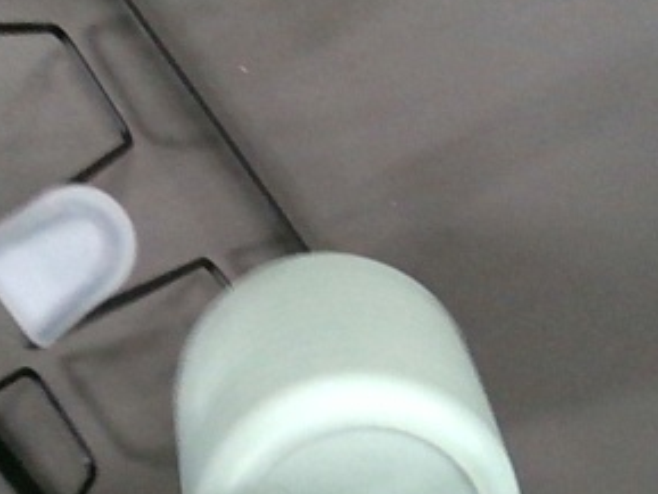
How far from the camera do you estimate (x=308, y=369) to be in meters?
0.15

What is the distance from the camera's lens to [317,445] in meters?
0.14

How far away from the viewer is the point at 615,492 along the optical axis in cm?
31.9

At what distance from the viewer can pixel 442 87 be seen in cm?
28.9

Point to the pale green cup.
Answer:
[347,474]

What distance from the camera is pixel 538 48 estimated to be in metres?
0.29

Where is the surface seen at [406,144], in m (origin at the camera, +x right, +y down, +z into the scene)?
(0.025, -0.034, 0.292)

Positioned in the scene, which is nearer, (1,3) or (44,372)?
(1,3)

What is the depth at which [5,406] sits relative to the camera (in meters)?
0.31

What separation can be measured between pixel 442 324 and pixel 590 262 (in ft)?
0.38

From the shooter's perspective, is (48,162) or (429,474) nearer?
(429,474)

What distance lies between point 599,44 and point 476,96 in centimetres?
4.3

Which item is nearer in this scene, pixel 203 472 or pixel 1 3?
pixel 203 472

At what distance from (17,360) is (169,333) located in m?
0.06

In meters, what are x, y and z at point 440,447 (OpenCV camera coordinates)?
(0.018, 0.032, 0.141)

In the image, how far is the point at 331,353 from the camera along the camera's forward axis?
15.1cm

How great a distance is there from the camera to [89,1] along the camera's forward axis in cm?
28.1

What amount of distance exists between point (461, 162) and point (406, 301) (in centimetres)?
10.8
